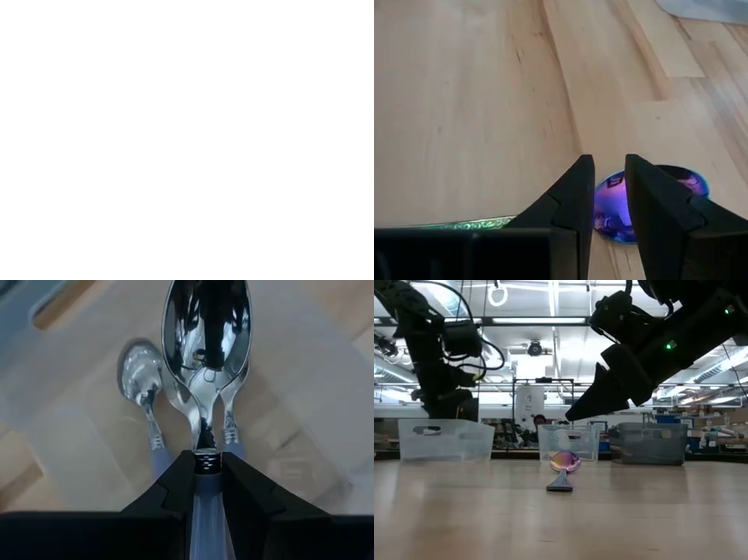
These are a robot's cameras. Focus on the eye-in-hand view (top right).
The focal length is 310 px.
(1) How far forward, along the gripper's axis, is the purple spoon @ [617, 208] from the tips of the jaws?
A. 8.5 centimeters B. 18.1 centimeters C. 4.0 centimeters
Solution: C.
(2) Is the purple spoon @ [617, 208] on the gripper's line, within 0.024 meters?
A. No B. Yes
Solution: A.
